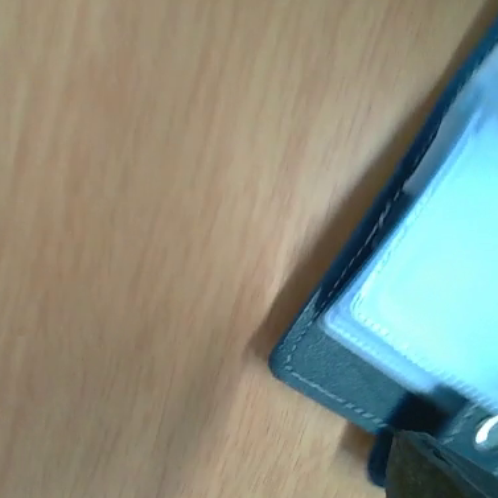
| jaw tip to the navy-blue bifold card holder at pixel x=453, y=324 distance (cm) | 7.2 |
